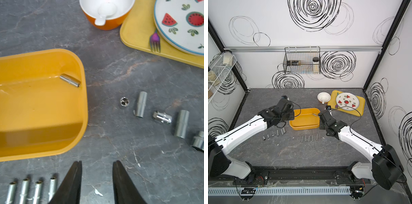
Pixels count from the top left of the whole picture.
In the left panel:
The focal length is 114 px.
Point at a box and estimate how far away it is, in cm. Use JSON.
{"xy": [35, 109], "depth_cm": 24.3}
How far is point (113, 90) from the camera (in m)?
0.245
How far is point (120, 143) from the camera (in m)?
0.217
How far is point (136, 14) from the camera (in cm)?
28.7
